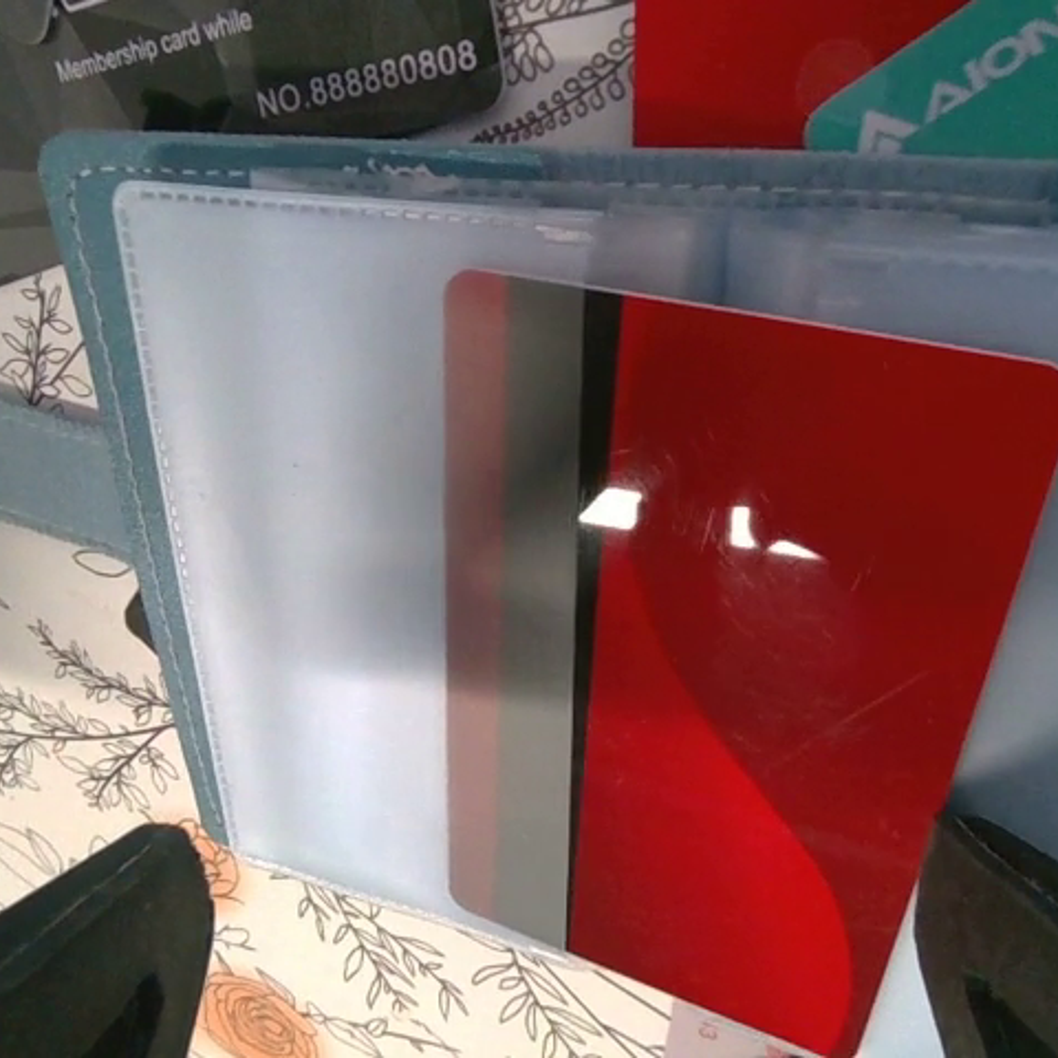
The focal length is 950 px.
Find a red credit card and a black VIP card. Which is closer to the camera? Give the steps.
Red credit card: pixel (746, 494), depth ≈ 8.4 cm
Black VIP card: pixel (7, 71), depth ≈ 11.4 cm
Comparison: 8.4 < 11.4
Closer to the camera: red credit card
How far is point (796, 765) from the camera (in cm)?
9.5
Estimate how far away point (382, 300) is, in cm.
9.0
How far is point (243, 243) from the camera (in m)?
0.09
